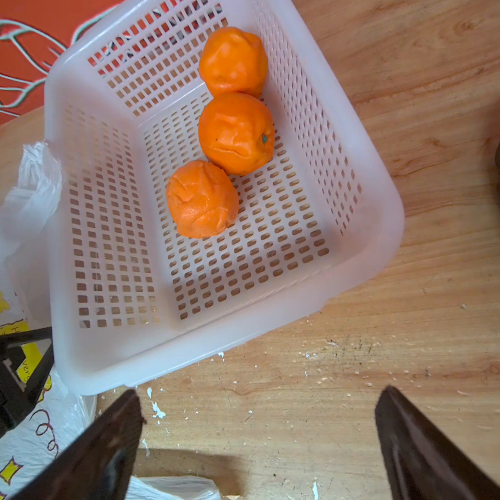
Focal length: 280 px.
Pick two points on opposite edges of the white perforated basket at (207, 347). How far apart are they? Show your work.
True size ≈ 27.2 cm
Edge pixels: (47, 231), (349, 101)
Apparent size = √((349 − 47)² + (231 − 101)²) = 329 px
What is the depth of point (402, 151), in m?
0.27
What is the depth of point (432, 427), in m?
0.07
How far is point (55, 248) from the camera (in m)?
0.24
